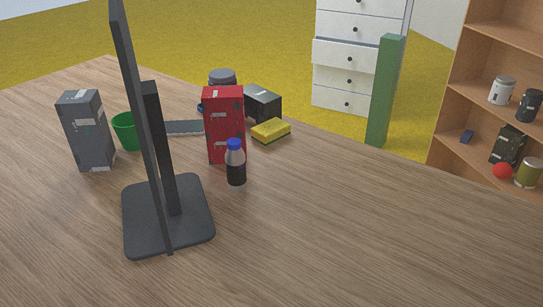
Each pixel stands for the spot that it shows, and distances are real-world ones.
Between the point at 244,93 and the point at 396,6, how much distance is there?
1372 mm

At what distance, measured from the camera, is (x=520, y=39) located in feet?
4.47

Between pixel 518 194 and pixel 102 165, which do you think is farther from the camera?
pixel 518 194

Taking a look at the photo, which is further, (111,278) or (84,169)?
(84,169)

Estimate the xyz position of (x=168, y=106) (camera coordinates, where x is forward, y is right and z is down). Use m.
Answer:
(1.171, -0.316, -0.144)

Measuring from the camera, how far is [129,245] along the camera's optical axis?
0.71 m

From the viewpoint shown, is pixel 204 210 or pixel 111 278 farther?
pixel 204 210

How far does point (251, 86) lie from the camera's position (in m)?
1.10

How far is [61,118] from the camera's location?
819mm

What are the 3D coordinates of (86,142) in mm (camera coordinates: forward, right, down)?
(859, -414, -25)

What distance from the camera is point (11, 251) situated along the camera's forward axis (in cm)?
71.2

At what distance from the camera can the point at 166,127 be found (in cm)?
105.3

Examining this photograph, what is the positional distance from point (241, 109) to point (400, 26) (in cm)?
158.0

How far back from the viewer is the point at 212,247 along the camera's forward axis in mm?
713

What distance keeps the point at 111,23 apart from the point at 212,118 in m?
0.52

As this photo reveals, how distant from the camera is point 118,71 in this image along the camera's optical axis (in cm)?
139.8

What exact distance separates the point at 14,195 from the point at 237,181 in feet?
1.61
